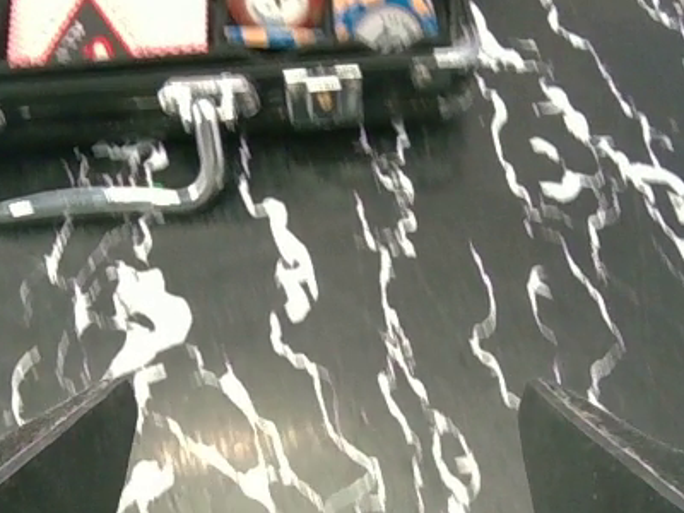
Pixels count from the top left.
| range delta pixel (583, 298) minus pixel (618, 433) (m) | 0.14 |
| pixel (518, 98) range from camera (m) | 0.31 |
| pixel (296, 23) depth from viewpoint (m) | 0.32 |
